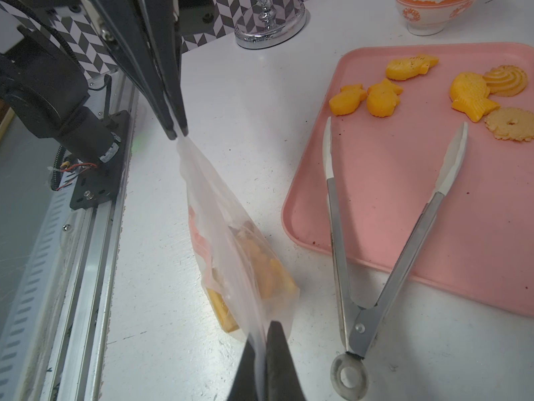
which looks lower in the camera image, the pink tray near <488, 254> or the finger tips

The finger tips.

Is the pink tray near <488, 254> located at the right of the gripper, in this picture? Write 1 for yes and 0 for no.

1

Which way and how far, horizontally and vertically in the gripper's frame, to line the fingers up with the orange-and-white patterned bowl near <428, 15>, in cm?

Right by 24.2 cm, up by 17.4 cm.

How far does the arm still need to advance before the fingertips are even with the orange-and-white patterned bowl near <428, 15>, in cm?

About 33.0 cm.

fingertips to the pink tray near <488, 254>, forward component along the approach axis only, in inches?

About 3.2 in.

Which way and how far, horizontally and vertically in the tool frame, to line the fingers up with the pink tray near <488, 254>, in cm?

Right by 18.6 cm, down by 2.0 cm.

